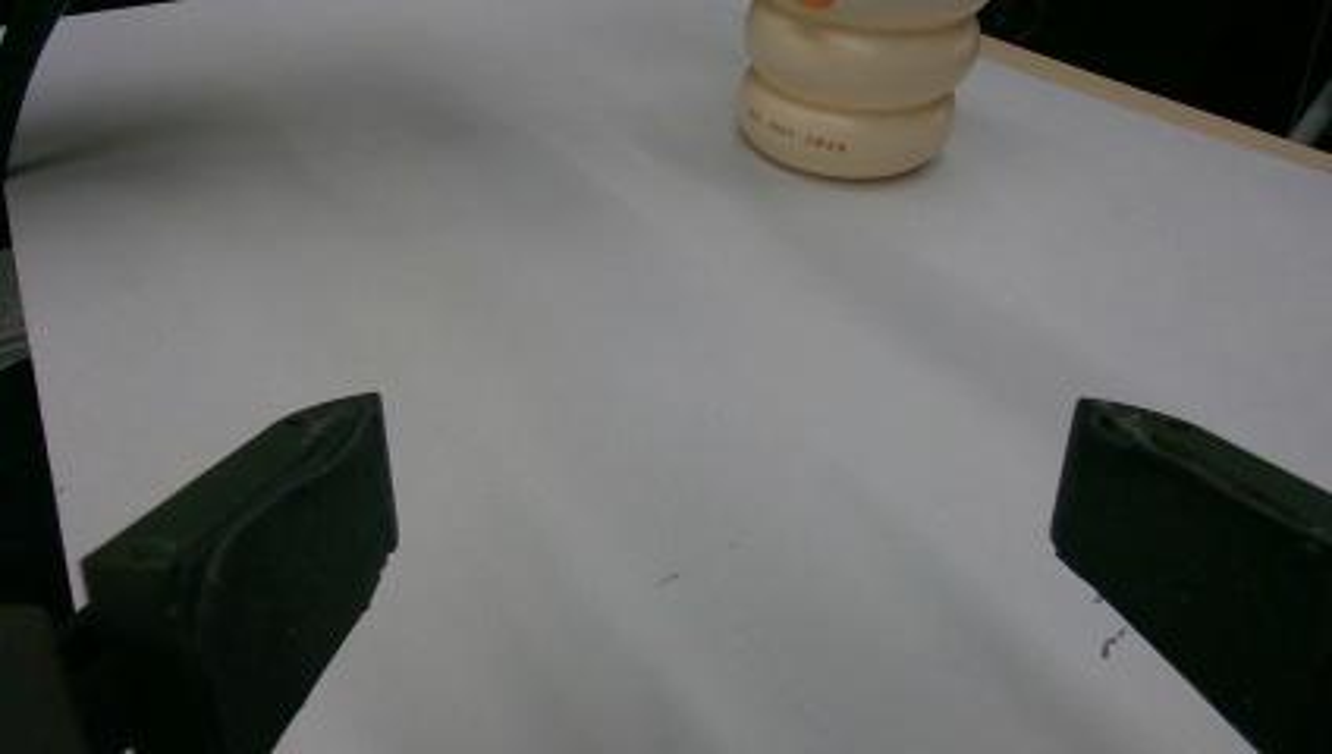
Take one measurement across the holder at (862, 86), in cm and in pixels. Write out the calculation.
True size ≈ 9.2 cm
Edges: (739, 91), (953, 91)
Size in pixels = 953 − 739 = 214 px
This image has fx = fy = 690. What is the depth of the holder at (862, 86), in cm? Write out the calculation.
Depth = focal length × true size ÷ size in pixels = 690 × 9.2 ÷ 214 = 29.7 cm
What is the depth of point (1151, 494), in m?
0.074
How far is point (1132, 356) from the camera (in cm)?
23.4
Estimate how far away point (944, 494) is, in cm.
19.2
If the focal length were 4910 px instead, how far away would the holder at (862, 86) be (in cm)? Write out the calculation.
Depth = focal length × true size ÷ size in pixels = 4910 × 9.2 ÷ 214 = 211.1 cm
